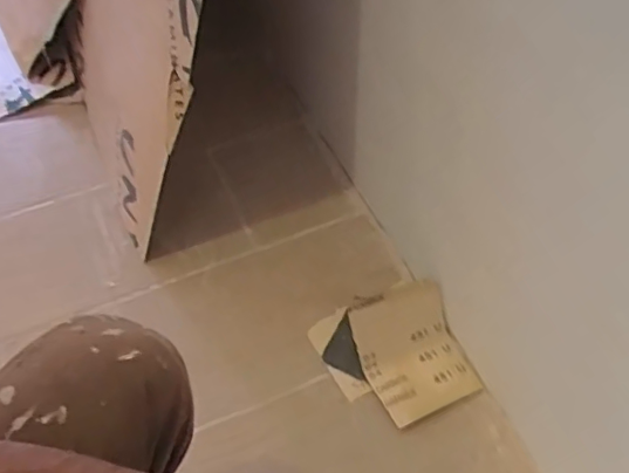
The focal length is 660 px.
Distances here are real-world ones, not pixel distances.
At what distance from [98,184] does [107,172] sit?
0.065 ft

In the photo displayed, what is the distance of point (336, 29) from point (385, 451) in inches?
20.82

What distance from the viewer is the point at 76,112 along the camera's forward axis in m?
0.994

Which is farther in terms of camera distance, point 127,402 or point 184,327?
point 184,327

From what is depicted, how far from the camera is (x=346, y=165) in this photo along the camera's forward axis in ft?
3.420

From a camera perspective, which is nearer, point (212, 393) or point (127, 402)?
point (127, 402)

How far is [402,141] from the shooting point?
1042 millimetres

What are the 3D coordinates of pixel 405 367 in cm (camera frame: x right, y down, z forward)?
(10.4, 14.9, 75.1)

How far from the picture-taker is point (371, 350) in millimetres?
746

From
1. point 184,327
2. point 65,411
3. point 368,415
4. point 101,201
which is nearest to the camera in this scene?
point 65,411

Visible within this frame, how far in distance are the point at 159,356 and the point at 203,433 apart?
328 millimetres

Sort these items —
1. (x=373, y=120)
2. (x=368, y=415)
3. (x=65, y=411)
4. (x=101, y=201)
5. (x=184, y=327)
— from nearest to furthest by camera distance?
(x=65, y=411)
(x=368, y=415)
(x=184, y=327)
(x=101, y=201)
(x=373, y=120)

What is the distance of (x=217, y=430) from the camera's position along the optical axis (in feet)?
2.325

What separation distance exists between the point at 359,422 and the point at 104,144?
55.7cm

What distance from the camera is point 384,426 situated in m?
0.702

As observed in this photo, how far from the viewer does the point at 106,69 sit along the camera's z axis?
97.8cm

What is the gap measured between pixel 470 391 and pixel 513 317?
497 millimetres

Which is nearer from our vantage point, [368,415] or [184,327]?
[368,415]

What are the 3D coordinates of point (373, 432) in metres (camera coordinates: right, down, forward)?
(0.062, 0.208, 0.700)

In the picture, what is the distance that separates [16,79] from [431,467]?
2.708 ft

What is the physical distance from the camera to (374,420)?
70.8 centimetres

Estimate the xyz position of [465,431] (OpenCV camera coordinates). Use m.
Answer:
(0.159, 0.205, 0.692)

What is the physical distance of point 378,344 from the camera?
748 mm
